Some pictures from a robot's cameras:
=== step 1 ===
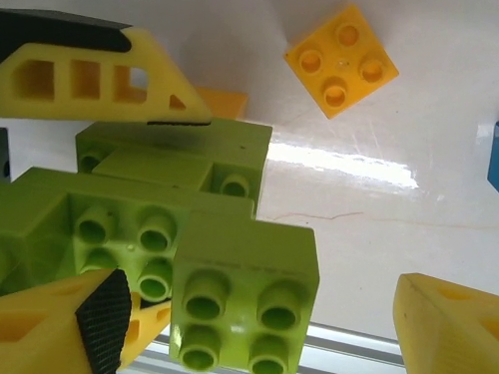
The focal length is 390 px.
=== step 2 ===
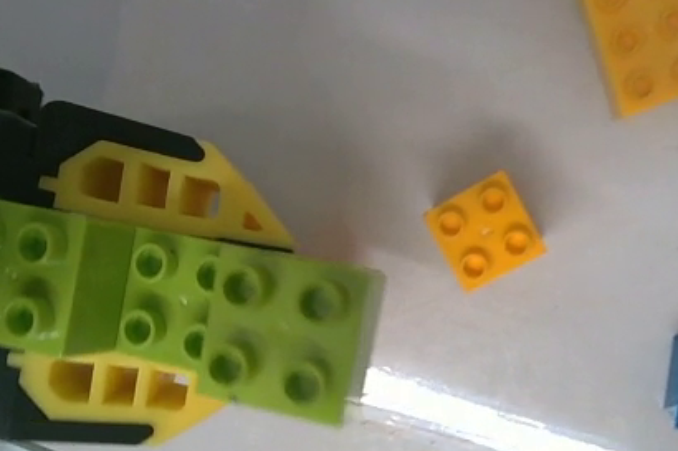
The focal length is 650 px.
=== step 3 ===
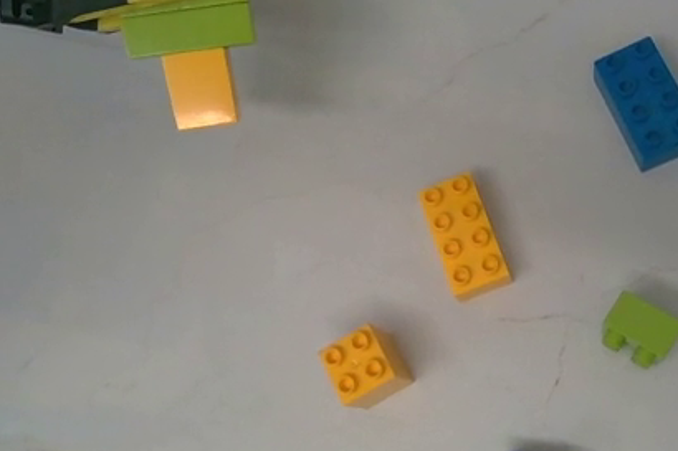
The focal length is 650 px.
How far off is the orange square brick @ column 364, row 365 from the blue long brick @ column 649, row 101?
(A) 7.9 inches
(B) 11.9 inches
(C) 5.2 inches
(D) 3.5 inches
(A) 7.9 inches
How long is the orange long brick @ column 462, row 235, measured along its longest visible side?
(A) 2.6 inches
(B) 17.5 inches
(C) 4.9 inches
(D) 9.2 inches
(A) 2.6 inches
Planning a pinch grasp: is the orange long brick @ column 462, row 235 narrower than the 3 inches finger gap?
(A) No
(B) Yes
(B) Yes
